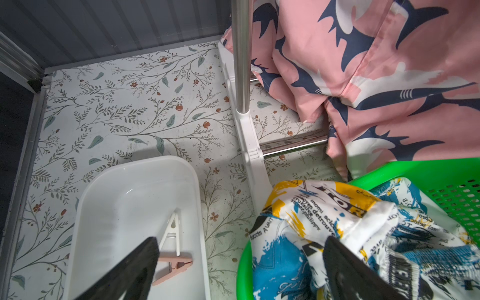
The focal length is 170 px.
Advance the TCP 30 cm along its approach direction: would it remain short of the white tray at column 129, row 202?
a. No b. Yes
a

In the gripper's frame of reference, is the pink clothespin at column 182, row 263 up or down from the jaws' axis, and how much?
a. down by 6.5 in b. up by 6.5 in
a

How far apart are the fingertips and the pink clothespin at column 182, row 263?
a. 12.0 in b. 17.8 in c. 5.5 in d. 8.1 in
d

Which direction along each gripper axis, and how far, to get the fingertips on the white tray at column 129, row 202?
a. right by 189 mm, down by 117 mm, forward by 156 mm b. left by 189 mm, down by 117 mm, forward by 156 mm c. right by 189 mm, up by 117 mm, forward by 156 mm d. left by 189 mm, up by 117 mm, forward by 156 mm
b

